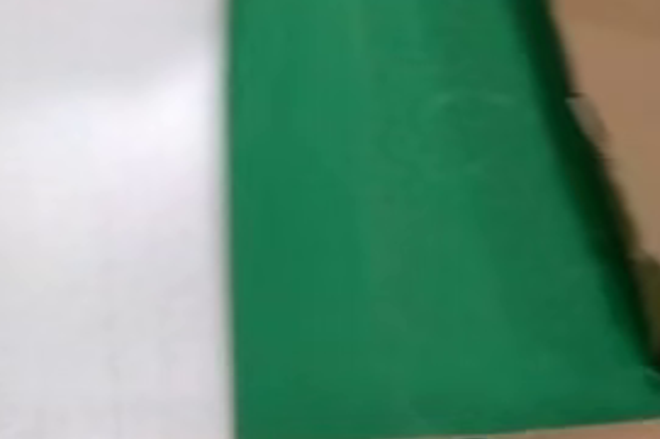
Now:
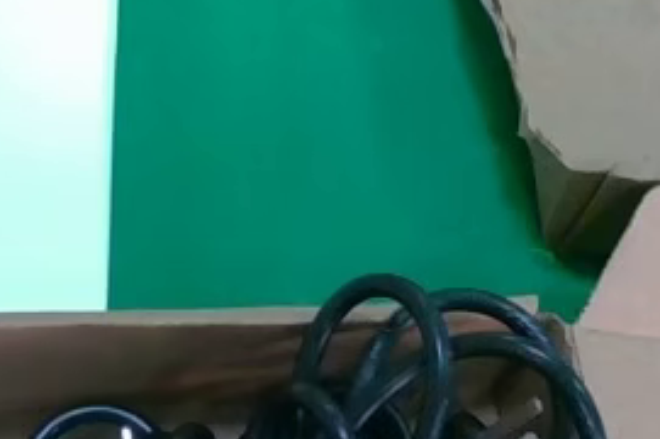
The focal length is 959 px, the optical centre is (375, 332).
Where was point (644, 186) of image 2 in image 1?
out of view
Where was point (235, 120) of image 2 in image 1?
[345, 243]
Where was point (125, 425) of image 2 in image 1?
out of view
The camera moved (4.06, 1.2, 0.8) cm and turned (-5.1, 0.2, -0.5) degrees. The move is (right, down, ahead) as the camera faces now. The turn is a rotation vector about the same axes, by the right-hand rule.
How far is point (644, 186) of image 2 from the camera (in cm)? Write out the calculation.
Match in image 1: out of view, so can't triangulate
Depth ≈ 31.6 cm
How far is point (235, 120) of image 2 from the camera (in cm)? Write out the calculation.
Match in image 1: (345, 243)
Lens distortion: small
With the camera's turn undone = (345, 243) rotated by (5.1, -0.2, 0.5) degrees = (342, 156)
Parallax in x = 342 - 235 = 107 px
Pixels from centre = 342 - 375 = -33 px
Depth = (focal length · move right - pixels from centre · move ahead) / parallax = (959 · 4.06 - (-33) · 0.8) / 107 = (3893.54 - (-26.4)) / 107 = 3919.94 / 107 = 36.6 cm
